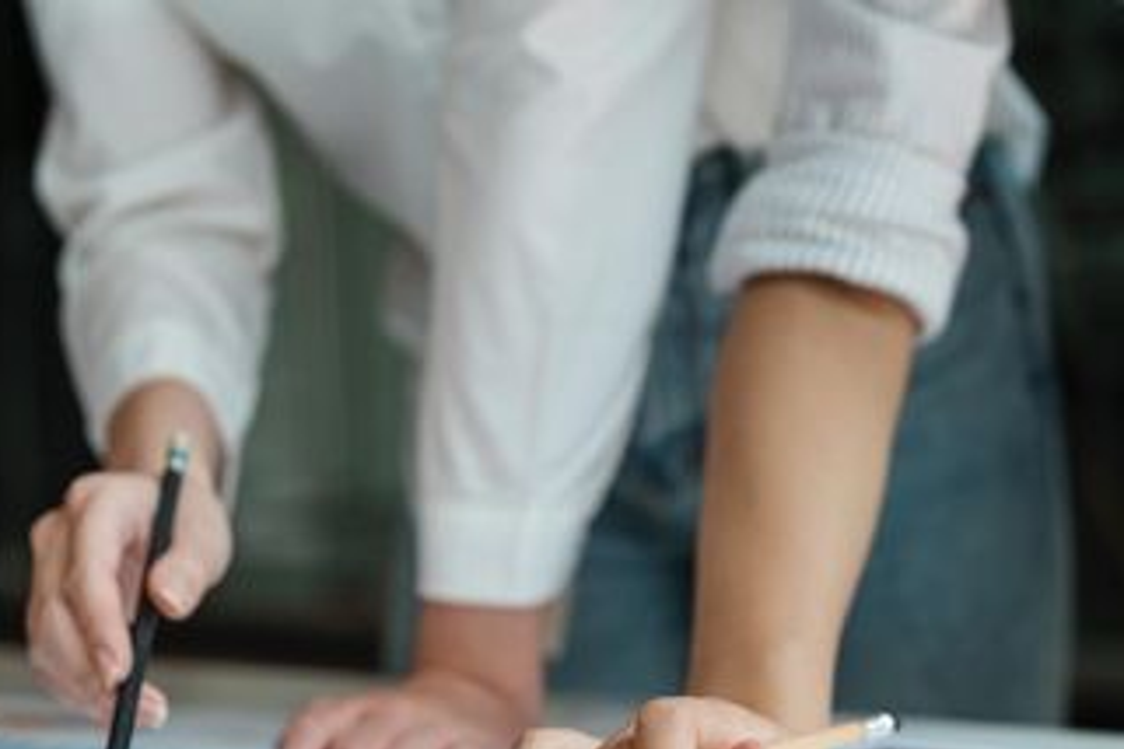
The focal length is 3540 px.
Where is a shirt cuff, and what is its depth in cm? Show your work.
Location: (849, 222)
Edges: (730, 211), (964, 236)
Size in pixels = √((964 - 730)² + (236 - 211)²) = 235 px
Actual size ≈ 9.8 cm
Depth = focal length · actual size / size in pixels = 3540 · 9.8 / 235 = 147.6 cm
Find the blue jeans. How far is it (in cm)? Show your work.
Location: (940, 498)
Edges: (576, 596), (1059, 428)
Size in pixels = √((1059 - 576)² + (596 - 428)²) = 511 px
Actual size ≈ 25.8 cm
Depth = focal length · actual size / size in pixels = 3540 · 25.8 / 511 = 178.7 cm
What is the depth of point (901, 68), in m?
1.468
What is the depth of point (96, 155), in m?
1.834
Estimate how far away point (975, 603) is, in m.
1.784
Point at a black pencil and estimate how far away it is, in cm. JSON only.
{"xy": [141, 628], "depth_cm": 146.1}
